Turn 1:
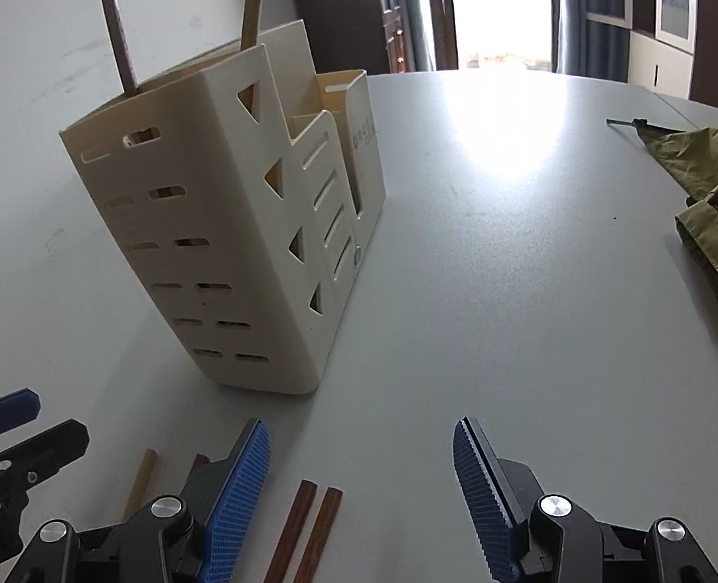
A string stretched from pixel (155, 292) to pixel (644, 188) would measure 16.4 inches.
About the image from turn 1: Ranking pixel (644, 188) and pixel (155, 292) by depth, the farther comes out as pixel (644, 188).
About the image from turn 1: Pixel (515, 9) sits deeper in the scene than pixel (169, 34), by 53.6 inches.
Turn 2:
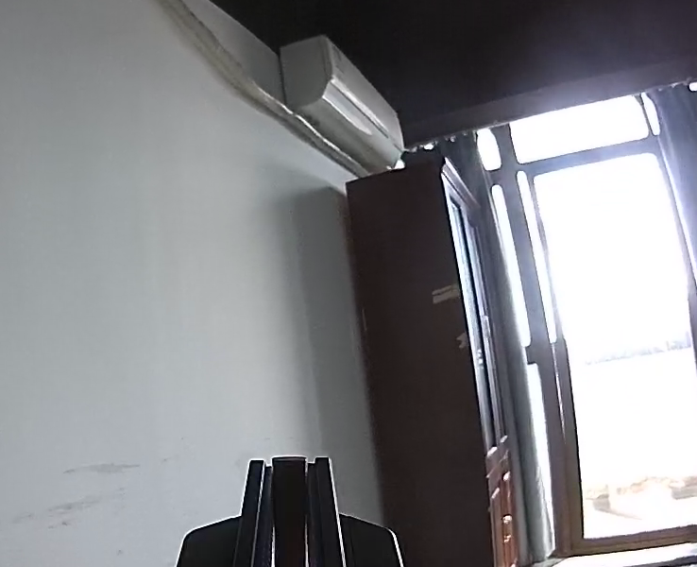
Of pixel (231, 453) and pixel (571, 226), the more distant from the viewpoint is pixel (571, 226).
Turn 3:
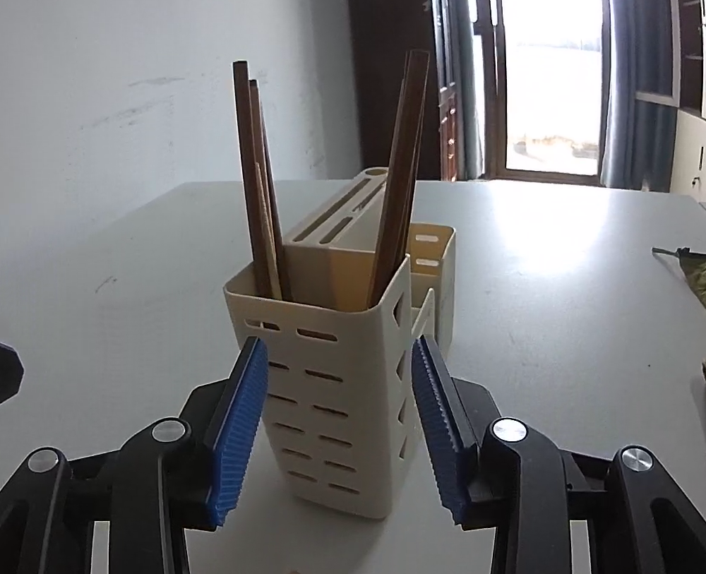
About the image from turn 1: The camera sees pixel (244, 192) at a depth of 5.5 inches.
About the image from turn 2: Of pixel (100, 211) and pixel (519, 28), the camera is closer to pixel (100, 211).
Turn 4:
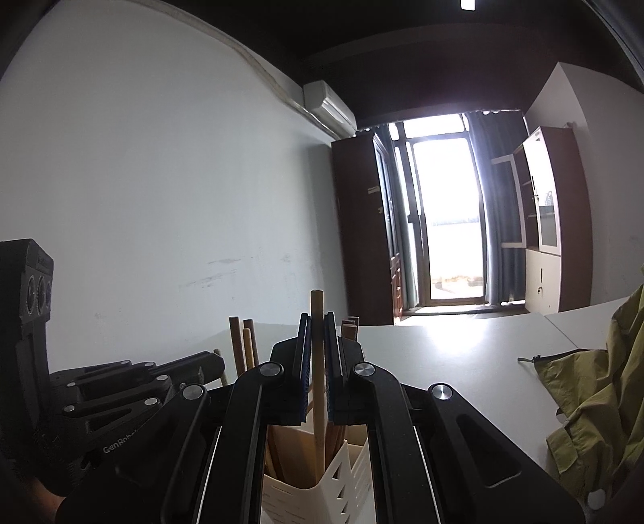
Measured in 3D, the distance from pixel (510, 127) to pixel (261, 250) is 126.7 inches.
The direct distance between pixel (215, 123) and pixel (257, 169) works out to 14.5 inches.
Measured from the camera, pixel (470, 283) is 111.5 inches away.
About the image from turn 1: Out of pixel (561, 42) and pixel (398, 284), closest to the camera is pixel (398, 284).
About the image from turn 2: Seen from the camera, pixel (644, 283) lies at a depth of 115.5 inches.
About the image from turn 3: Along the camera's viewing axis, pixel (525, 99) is 112.4 inches out.
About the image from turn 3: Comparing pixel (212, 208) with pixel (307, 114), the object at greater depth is pixel (307, 114).
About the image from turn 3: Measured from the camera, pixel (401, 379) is 8.9 inches away.
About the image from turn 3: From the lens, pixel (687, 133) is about 76.5 inches away.
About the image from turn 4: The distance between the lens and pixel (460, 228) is 110.1 inches.
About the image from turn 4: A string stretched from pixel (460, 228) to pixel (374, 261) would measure 58.4 inches.
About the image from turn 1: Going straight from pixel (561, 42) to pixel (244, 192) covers 126.3 inches.
